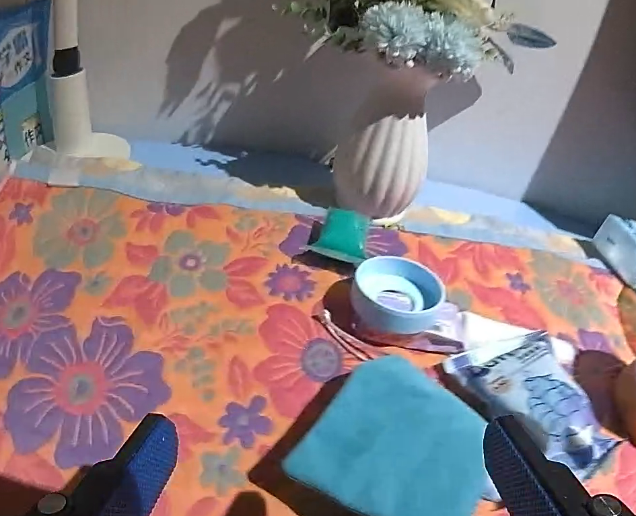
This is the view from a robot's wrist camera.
Operator: How far is the folded teal cloth at [389, 449] from the spot at [227, 315]? Measure in cm.
Robot: Just about 15.4 cm.
Operator: Give an estimate of the distance between the spot at [258, 9] and the spot at [445, 264]. Measure in cm.
Robot: Close to 34.9 cm.
Operator: Looking at this photo, what's the depth of the folded teal cloth at [389, 449]? Measure in cm.
Robot: That's 19.3 cm.
Operator: How far off is the spot at [406, 89] from whoever took this picture? Measure in cm.
Robot: About 34.2 cm.
